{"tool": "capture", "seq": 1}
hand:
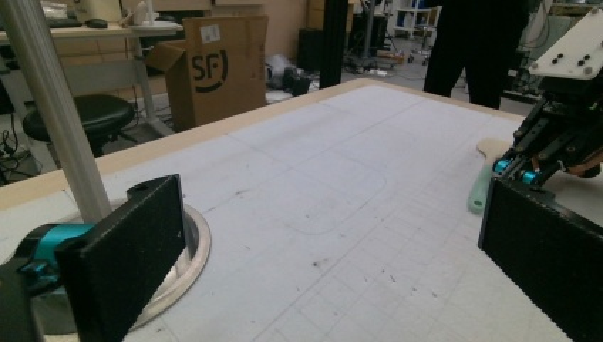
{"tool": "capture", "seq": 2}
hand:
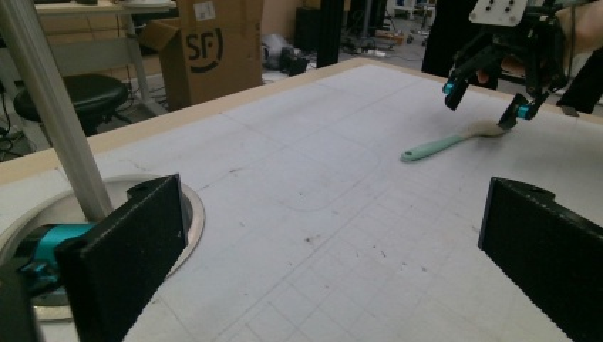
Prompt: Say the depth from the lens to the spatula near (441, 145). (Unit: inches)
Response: 15.4 inches

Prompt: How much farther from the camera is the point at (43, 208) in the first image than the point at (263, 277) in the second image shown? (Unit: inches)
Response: 2.9 inches

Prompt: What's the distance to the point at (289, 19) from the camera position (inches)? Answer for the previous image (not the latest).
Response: 120.8 inches

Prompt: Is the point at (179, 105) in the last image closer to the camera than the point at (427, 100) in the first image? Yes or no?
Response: no

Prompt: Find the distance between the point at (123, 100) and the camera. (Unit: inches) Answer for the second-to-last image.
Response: 43.1 inches

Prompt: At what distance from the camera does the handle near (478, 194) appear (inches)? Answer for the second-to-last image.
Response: 13.3 inches

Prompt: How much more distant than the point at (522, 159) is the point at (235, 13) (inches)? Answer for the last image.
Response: 48.8 inches

